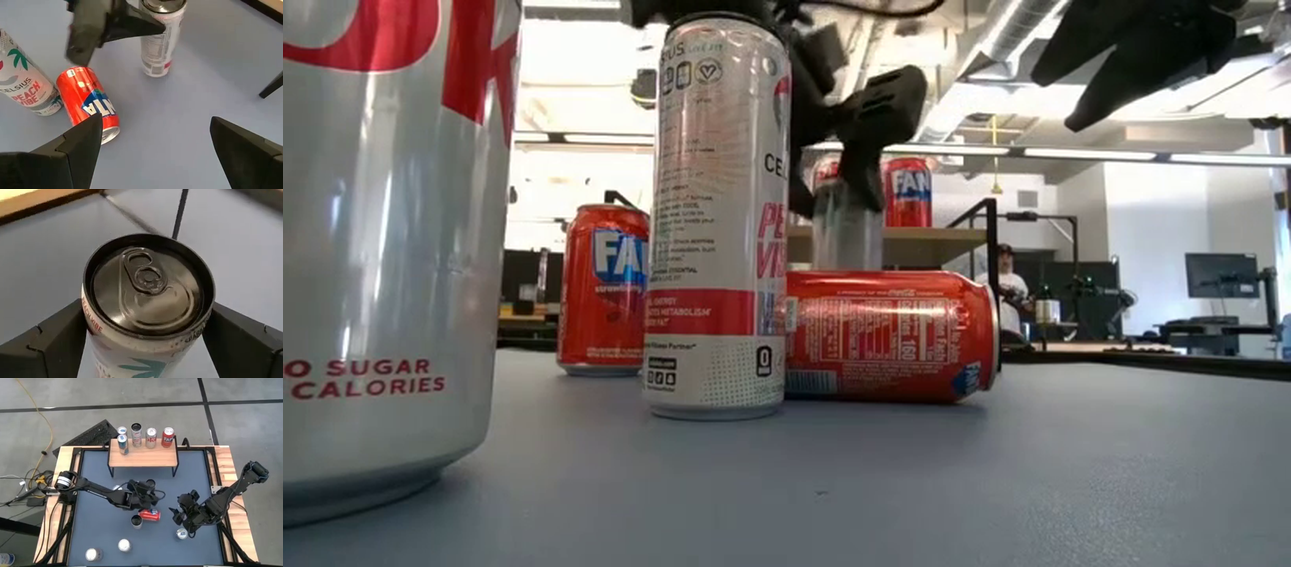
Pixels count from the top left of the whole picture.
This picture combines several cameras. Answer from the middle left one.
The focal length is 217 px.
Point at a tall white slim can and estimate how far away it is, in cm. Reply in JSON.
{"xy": [146, 309], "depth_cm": 8.1}
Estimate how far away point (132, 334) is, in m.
0.074
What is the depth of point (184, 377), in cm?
22.7
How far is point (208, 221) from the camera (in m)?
0.429
